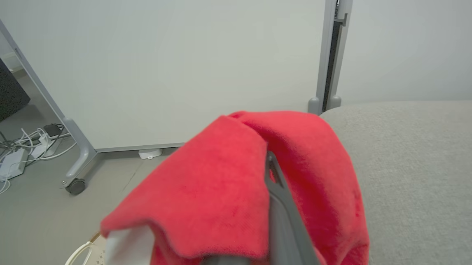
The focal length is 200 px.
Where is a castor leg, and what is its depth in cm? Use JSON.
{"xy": [76, 184], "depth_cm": 75.1}
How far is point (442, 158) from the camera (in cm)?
28.6
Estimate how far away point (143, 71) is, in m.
0.652
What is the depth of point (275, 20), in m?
0.572
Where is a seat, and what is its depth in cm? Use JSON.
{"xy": [433, 165], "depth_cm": 27.8}
